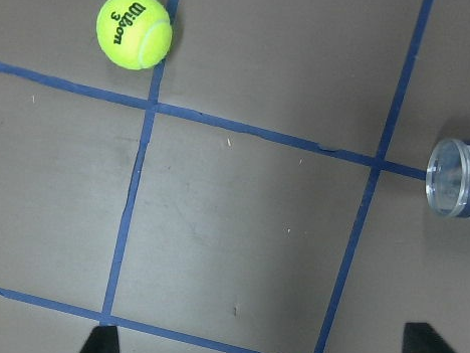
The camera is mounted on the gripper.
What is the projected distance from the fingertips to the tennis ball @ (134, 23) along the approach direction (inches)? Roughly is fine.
Around 11 in forward.
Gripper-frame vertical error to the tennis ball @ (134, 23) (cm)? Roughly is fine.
Move 15 cm up.
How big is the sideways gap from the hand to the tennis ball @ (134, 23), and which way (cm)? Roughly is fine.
Just about 10 cm left.
